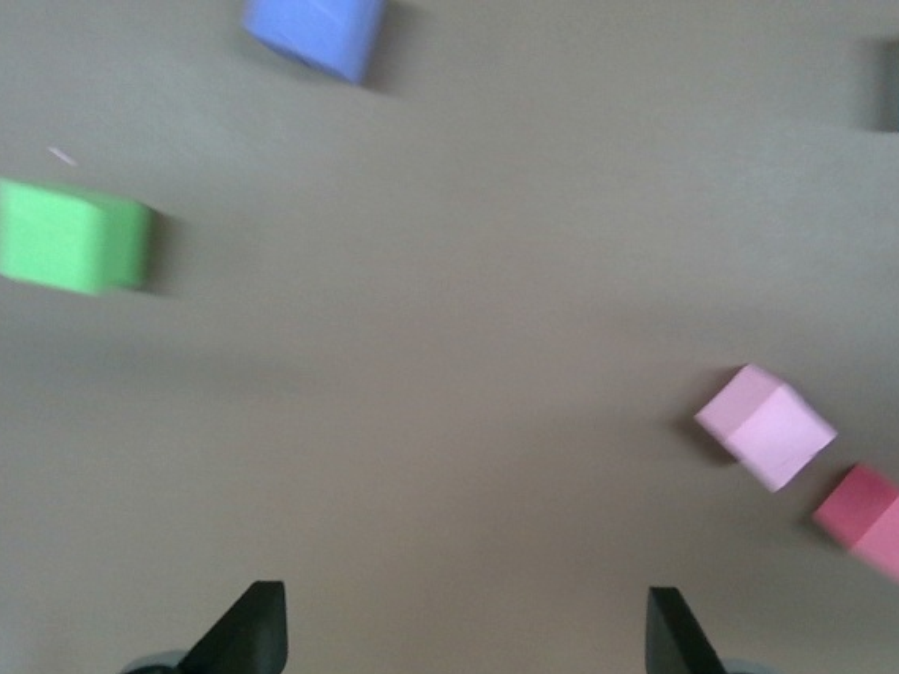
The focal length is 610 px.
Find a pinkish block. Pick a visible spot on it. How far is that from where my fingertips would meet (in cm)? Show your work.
Where the fingertips would meet: at (467, 616), depth ≈ 16.4 cm
Pinkish block: at (762, 422), depth ≈ 45.1 cm
Ahead = object depth - fingertip depth = 45.1 - 16.4 = 28.7 cm
Right of the fingertips ≈ 20.0 cm
Down from the fingertips ≈ -3.5 cm
Distance = √(ahead² + right² + down²) = √(28.7² + 20.0² + (-3.5)²) = 35.2 cm
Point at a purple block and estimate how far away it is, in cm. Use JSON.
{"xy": [331, 35], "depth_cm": 37.3}
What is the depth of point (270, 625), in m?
0.14
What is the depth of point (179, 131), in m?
0.43
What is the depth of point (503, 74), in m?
0.43
